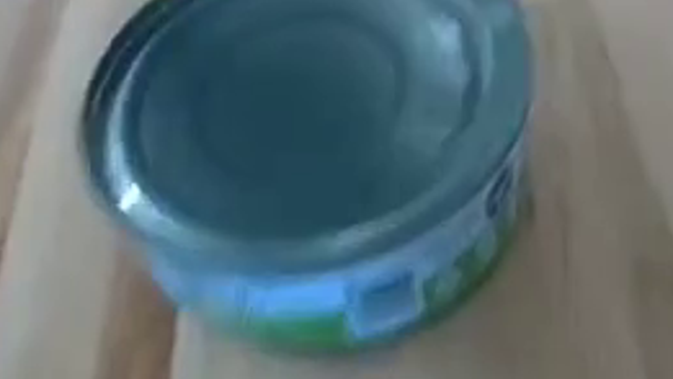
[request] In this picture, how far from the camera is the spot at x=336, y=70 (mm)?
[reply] Around 159 mm.
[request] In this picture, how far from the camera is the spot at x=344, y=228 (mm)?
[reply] Around 139 mm.
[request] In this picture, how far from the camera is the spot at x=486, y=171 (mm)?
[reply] Around 141 mm.
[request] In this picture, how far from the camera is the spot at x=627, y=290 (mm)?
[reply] Around 156 mm.
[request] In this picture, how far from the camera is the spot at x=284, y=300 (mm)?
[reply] Around 141 mm.
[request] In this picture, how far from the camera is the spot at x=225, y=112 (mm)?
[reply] Around 158 mm.
